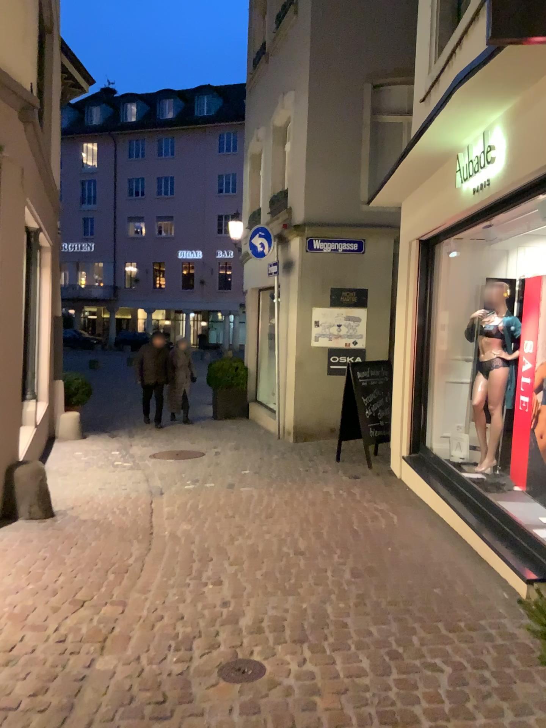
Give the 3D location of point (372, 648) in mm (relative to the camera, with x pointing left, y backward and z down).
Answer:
(-457, -2754, 1328)

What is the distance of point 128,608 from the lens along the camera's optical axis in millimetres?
3193

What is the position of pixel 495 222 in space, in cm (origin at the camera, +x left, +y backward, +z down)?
(-174, -472, -104)

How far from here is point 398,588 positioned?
346 cm

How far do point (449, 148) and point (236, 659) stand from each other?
142 inches

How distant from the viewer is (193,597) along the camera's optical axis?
3.36 meters

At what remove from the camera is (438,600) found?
329 cm

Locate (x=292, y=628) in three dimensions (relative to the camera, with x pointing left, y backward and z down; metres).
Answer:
(-0.10, -2.96, 1.33)

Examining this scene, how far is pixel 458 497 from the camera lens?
4.99 metres

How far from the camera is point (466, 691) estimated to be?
7.92 ft

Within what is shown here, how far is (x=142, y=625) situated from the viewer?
300 cm

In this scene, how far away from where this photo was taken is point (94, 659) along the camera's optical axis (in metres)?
2.65

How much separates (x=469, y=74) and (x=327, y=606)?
2.87 metres

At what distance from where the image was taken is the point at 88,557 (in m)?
3.94
